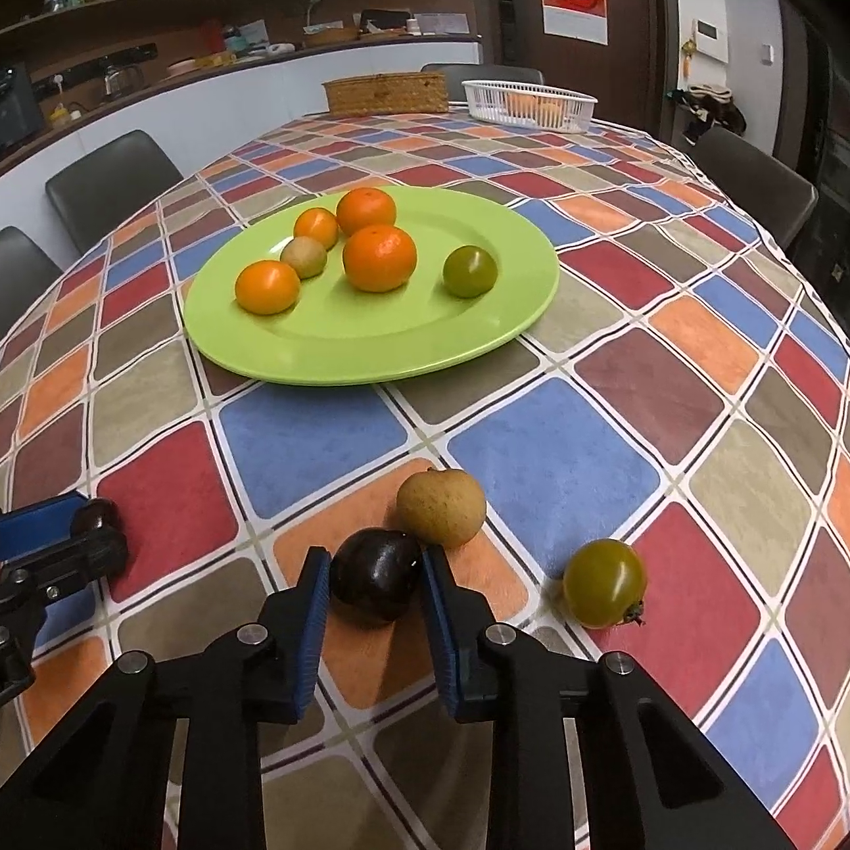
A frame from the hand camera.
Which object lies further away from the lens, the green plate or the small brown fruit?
the green plate
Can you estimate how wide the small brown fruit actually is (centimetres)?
2.8 cm
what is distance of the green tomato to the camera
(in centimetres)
9.8 cm
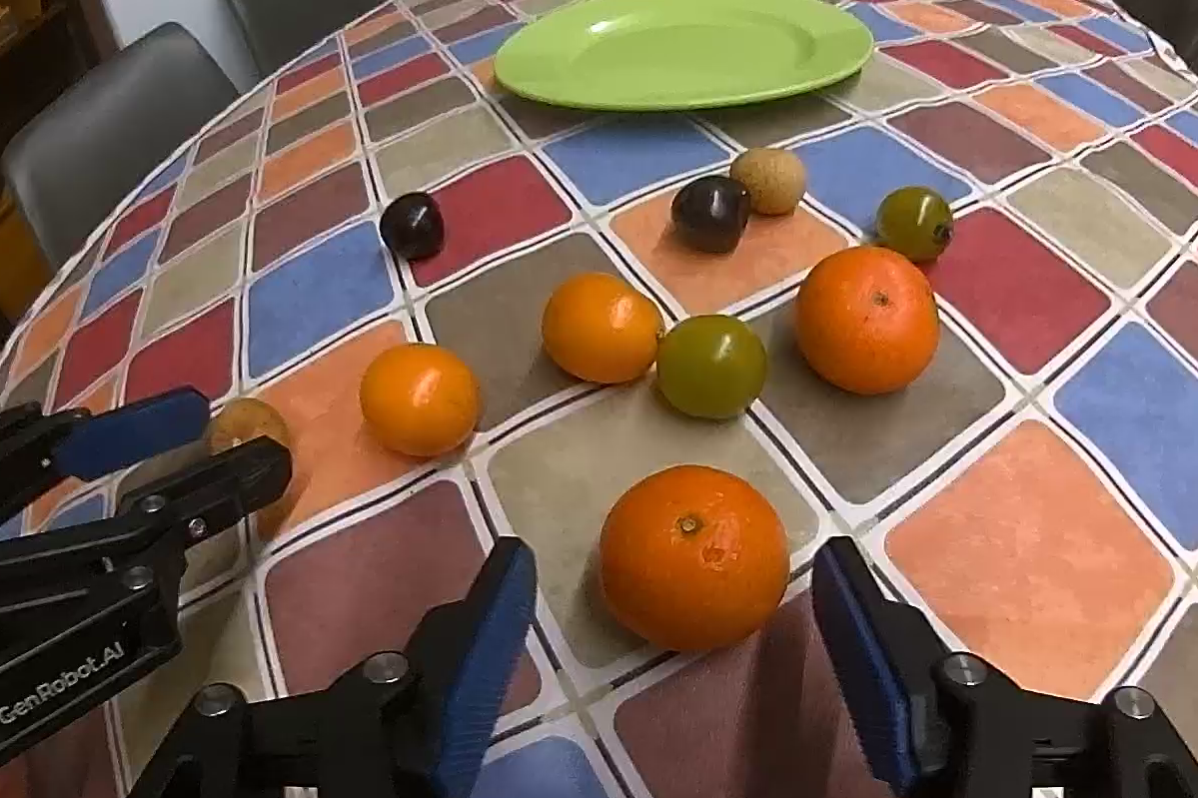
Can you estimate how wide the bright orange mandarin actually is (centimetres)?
3.8 cm
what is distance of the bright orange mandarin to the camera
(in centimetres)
11.2 cm
